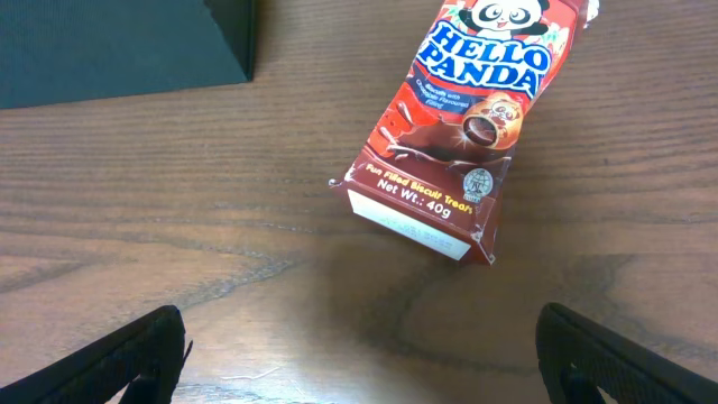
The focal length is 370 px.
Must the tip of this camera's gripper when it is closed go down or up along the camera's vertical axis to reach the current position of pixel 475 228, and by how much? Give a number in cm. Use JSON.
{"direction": "up", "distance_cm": 2.5}

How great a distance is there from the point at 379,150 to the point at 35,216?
0.20 m

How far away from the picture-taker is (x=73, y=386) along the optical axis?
2.54 inches

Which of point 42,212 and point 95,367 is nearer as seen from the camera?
point 95,367

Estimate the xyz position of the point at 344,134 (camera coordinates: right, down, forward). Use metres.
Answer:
(-0.006, -0.037, 0.203)

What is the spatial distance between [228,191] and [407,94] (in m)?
0.11

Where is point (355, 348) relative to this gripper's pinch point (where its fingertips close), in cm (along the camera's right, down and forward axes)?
(0.0, 3.3, 7.2)

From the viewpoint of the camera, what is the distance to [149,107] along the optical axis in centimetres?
21.8

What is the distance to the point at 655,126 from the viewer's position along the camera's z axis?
0.19 meters

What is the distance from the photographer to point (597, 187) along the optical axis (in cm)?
18.2

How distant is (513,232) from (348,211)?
0.08 meters

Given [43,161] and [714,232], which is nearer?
[714,232]

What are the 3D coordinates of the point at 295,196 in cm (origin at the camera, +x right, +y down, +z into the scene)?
(-3.2, -0.2, 19.3)

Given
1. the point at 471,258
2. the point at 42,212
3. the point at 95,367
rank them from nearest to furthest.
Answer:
the point at 95,367
the point at 471,258
the point at 42,212

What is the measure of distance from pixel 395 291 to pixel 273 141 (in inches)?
4.13

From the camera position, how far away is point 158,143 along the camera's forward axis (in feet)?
0.69

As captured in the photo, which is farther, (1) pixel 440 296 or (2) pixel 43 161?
(2) pixel 43 161

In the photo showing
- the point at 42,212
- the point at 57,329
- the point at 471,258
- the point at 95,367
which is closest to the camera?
the point at 95,367

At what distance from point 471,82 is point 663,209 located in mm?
118

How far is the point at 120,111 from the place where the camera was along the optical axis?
0.22 m

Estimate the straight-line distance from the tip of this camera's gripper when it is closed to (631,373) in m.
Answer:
0.06

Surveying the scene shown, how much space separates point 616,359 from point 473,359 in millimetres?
105

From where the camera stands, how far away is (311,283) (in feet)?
0.58

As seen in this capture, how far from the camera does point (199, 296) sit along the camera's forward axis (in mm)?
179

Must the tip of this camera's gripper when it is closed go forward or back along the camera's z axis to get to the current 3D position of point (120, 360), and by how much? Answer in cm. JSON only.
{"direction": "back", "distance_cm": 2.0}

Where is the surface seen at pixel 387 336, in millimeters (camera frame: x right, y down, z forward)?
(15, 63, 167)

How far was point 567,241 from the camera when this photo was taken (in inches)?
6.89
